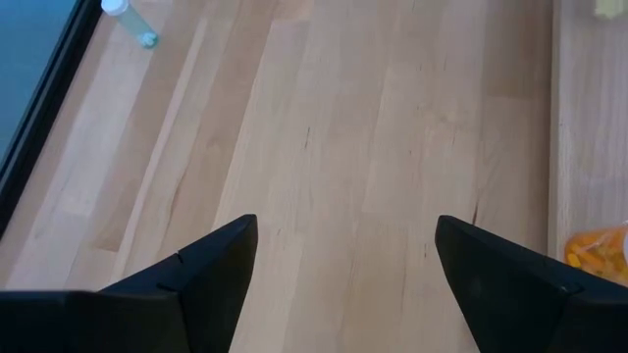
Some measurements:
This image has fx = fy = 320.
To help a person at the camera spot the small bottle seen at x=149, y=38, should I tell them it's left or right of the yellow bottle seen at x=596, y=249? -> Left.
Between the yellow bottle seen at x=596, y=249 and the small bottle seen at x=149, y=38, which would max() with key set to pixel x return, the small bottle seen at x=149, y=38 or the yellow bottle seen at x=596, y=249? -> The yellow bottle.
